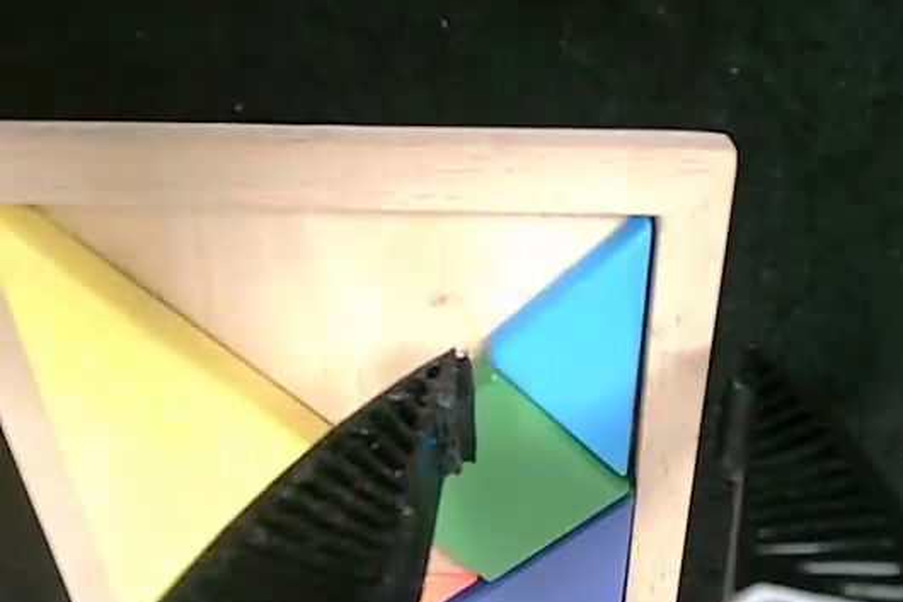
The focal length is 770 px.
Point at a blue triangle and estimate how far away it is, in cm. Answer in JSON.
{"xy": [569, 350], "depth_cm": 13.6}
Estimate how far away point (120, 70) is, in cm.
11.6
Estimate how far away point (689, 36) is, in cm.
11.8
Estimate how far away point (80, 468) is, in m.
0.144
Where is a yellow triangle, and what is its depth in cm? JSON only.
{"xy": [172, 432], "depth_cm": 14.1}
